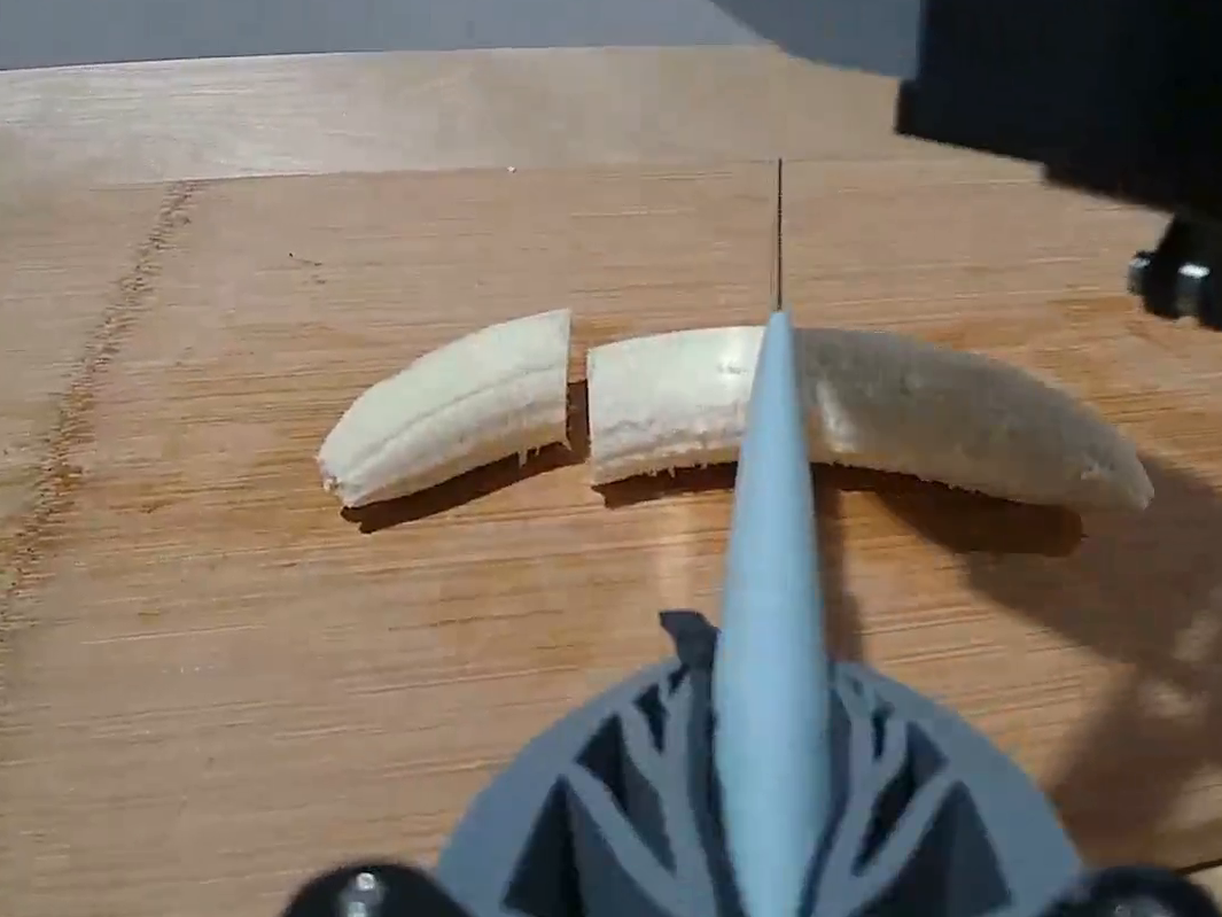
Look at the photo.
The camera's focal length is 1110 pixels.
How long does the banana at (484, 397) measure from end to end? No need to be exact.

I'd say 5 cm.

